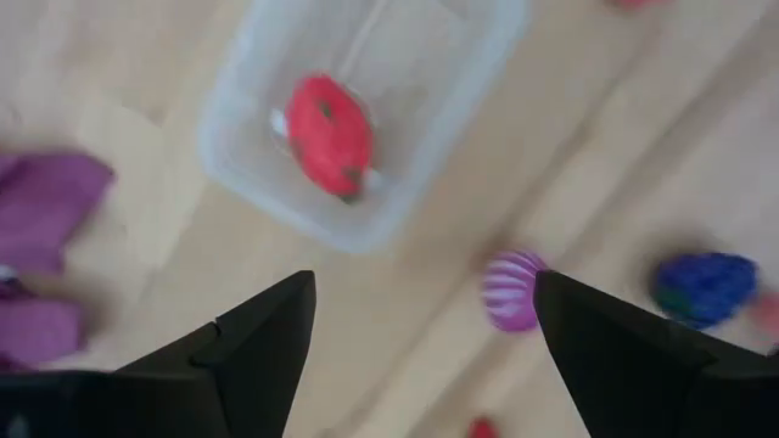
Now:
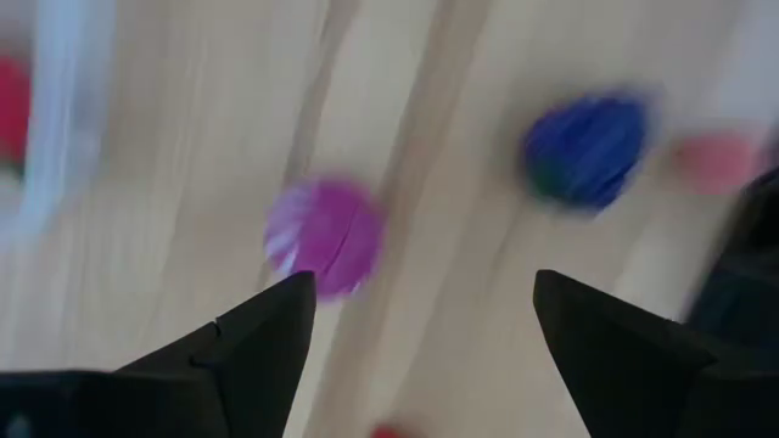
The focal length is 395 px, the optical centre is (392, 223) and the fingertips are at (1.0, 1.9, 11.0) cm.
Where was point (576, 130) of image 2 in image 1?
[703, 273]
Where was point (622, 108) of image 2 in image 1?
[739, 266]
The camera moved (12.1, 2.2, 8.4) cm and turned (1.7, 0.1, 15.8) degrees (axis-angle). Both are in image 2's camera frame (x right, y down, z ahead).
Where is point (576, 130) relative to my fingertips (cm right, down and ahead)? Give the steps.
Same point in image 1: (703, 273)
Lens distortion: small
With the camera's turn undone = (703, 273) rotated by (-1.7, -0.1, -15.8) degrees = (706, 198)
Parallax in x = 706 − 576 = 130 px
Pixels from centre = 706 − 392 = 314 px
Depth = (focal length × move right − pixels from centre × move ahead) ÷ parallax = (395 × 12.1 − 314 × 8.4) ÷ 130 = (4779.5 − 2637.6) ÷ 130 = 2141.9 ÷ 130 = 16.5 cm
Right of the camera = (x − centre x) × depth ÷ focal length = (576 − 392) × 16.5 ÷ 395 = 7.7 cm
Down from the camera = (y − centre y) × depth ÷ focal length = (130 − 223) × 16.5 ÷ 395 = -3.9 cm
From the fingertips = (right, down, depth) − fingertips = (7.7, -3.9, 16.5) − (1.0, 1.9, 11.0) = (6.7, -5.8, 5.5) cm
Between the fingers? no
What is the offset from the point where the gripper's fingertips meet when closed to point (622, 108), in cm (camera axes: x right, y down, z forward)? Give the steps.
Same point in image 1: (739, 266)
Lens distortion: small
With the camera's turn undone = (739, 266) rotated by (-1.7, -0.1, -15.8) degrees = (738, 182)
Parallax in x = 738 − 622 = 116 px
Pixels from centre = 738 − 392 = 346 px
Depth = (focal length × move right − pixels from centre × move ahead) ÷ parallax = (395 × 12.1 − 346 × 8.4) ÷ 116 = (4779.5 − 2906.4) ÷ 116 = 1873.1 ÷ 116 = 16.1 cm
Right of the camera = (x − centre x) × depth ÷ focal length = (622 − 392) × 16.1 ÷ 395 = 9.4 cm
Down from the camera = (y − centre y) × depth ÷ focal length = (108 − 223) × 16.1 ÷ 395 = -4.7 cm
From the fingertips = (right, down, depth) − fingertips = (9.4, -4.7, 16.1) − (1.0, 1.9, 11.0) = (8.4, -6.6, 5.1) cm
Between the fingers? no
